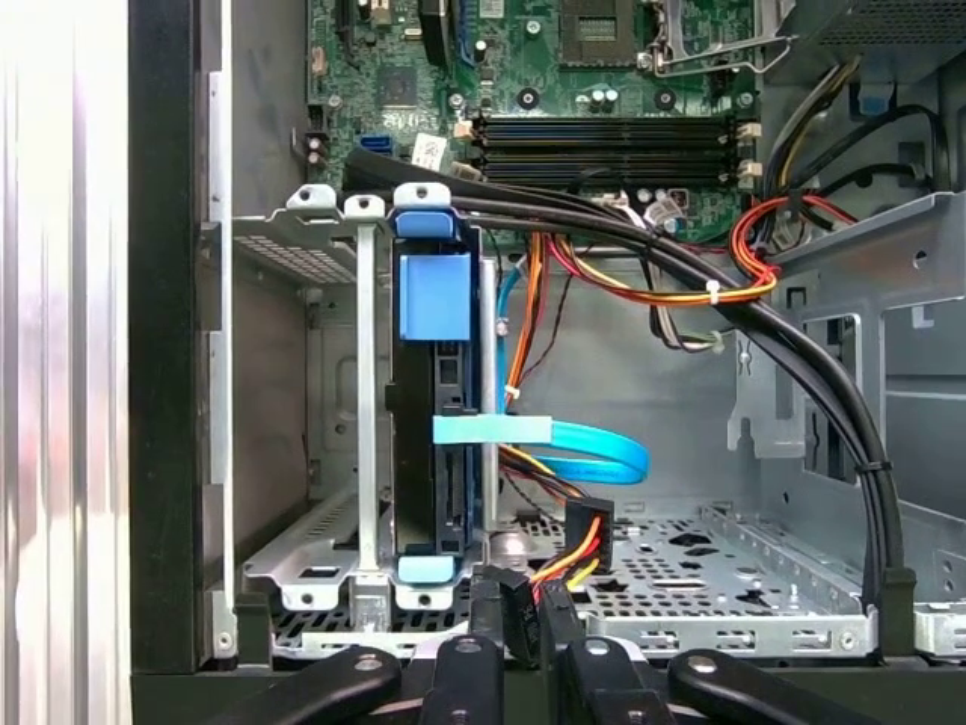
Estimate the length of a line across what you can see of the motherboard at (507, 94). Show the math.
True span ≈ 23.2 cm
Opposite edges: (309, 64), (739, 130)
Apparent span = √((739 − 309)² + (130 − 64)²) = 435 px
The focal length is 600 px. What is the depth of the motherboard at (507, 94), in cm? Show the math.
Depth = focal length × true span / apparent span = 600 × 23.2 / 435 = 32.0 cm
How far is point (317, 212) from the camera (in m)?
0.185
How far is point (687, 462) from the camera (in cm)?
34.1
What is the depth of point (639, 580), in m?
0.233
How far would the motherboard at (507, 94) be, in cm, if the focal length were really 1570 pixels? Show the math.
Depth = focal length × true span / apparent span = 1570 × 23.2 / 435 = 83.7 cm
